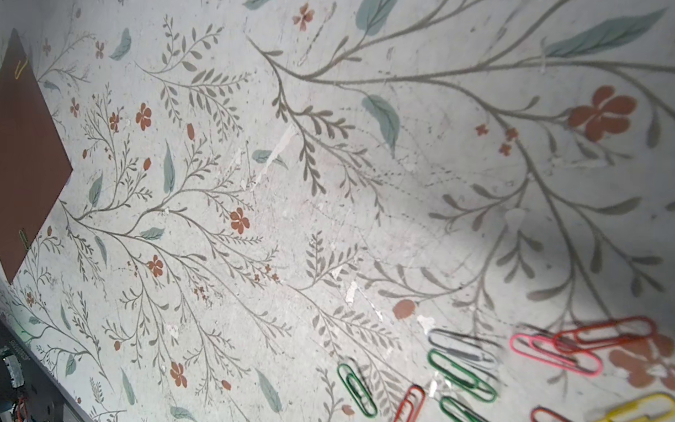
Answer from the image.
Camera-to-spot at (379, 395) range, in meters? 0.172 m
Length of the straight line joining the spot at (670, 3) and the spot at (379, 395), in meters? 0.163 m
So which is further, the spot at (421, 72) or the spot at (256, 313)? The spot at (256, 313)
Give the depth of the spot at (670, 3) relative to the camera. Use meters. 0.124 m
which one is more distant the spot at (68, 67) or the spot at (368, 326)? The spot at (68, 67)
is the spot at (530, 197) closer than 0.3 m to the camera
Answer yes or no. Yes
